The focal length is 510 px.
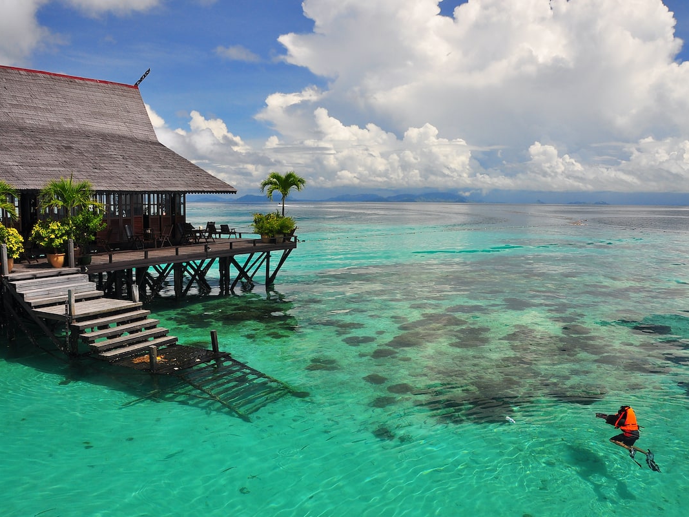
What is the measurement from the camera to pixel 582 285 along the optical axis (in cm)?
2968

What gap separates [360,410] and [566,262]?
34.5m

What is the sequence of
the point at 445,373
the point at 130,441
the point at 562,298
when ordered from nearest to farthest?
the point at 130,441 → the point at 445,373 → the point at 562,298

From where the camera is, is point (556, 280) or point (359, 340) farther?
point (556, 280)

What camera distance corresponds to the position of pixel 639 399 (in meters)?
12.9

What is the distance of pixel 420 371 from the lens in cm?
1483

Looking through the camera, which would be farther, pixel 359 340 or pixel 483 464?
pixel 359 340

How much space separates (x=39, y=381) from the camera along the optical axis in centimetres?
1326

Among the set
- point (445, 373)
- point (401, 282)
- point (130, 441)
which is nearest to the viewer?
point (130, 441)

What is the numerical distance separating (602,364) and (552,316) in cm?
643

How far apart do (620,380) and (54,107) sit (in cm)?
2490

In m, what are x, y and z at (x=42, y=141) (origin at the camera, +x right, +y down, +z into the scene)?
(-12.24, -4.72, 20.73)

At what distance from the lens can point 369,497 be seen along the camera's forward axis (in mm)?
9015

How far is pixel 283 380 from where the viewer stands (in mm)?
13954

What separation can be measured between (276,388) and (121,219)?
12436mm

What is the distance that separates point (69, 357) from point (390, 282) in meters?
19.8

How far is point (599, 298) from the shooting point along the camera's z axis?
25819mm

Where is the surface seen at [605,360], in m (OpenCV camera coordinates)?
(8.08, 3.17, 15.84)

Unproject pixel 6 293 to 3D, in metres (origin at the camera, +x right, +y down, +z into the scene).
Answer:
(-9.77, 1.02, 14.81)

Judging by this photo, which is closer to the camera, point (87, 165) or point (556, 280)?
point (87, 165)

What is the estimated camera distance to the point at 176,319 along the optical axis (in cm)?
2039

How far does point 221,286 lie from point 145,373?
1228 centimetres

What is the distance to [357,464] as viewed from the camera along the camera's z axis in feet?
32.7
